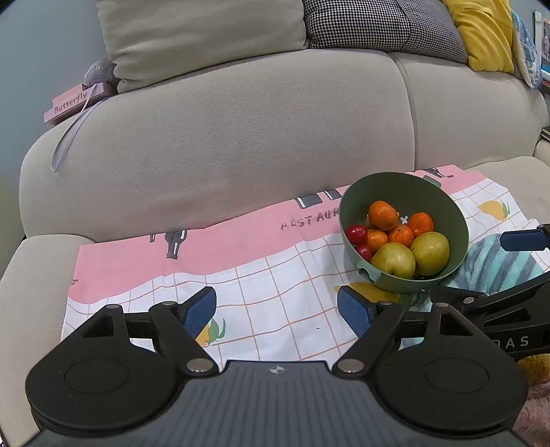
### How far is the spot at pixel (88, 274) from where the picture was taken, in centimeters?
~35 centimeters.

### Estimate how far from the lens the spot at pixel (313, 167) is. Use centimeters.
~44 centimeters.

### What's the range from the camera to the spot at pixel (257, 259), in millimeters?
~359 millimeters.

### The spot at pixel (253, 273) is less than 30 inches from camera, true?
Yep.

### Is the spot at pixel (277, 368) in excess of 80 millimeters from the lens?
Nope.

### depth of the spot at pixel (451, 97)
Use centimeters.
~44 centimeters.

